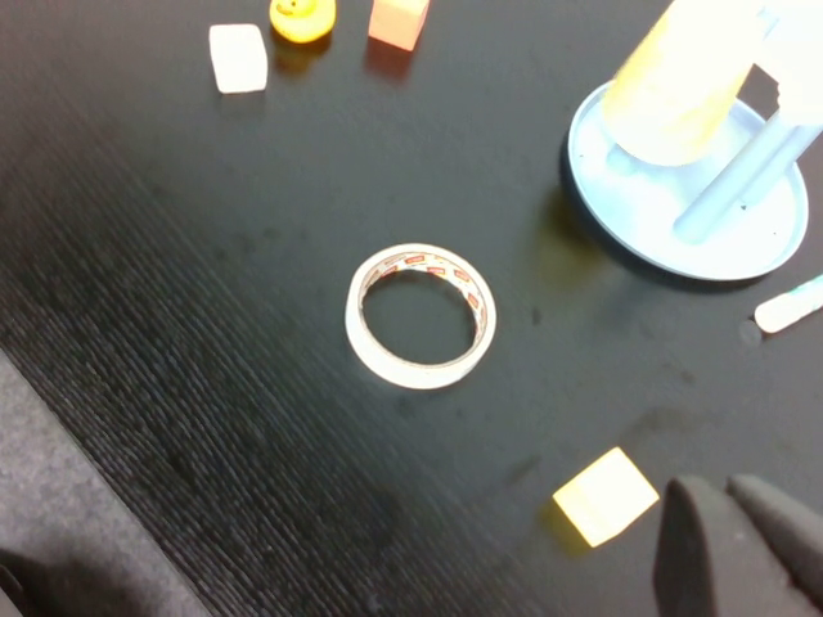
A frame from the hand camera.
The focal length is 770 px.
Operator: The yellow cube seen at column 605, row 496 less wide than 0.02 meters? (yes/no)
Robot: no
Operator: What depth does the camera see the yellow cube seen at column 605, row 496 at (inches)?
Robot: around 16.7 inches
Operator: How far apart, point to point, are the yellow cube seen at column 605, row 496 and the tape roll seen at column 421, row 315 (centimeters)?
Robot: around 15.7 centimeters
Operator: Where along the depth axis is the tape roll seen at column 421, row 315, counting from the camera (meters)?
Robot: around 0.496 meters
